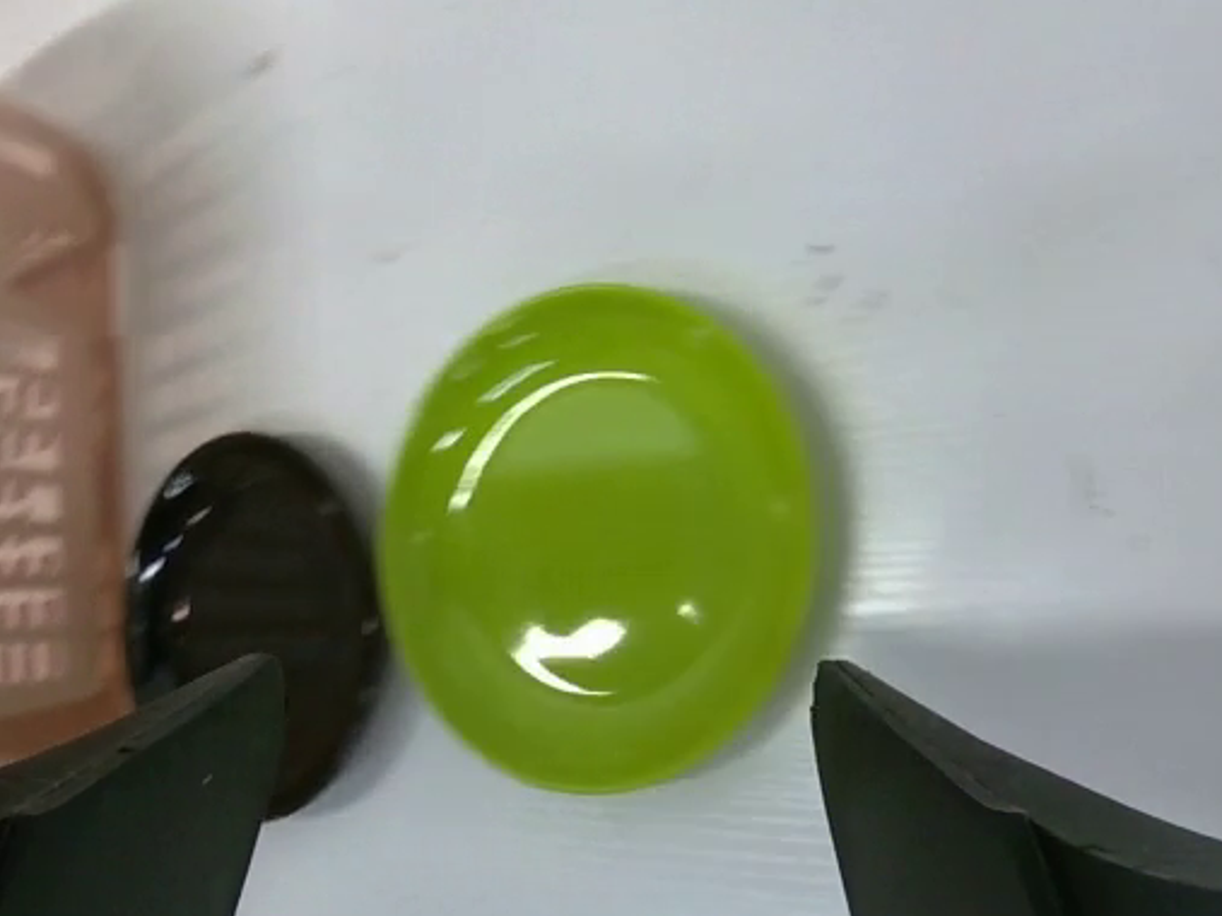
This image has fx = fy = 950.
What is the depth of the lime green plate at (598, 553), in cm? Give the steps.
Real size ≈ 14.9 cm
Edge pixels: (557, 789), (644, 290)
Apparent size = sqrt((644 - 557)^2 + (789 - 290)^2) = 507 px
Depth = focal length * real size / apparent size = 950 * 14.9 / 507 = 27.9 cm
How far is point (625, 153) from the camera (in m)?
0.29
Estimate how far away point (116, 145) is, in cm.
44.6
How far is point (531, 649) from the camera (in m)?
0.30
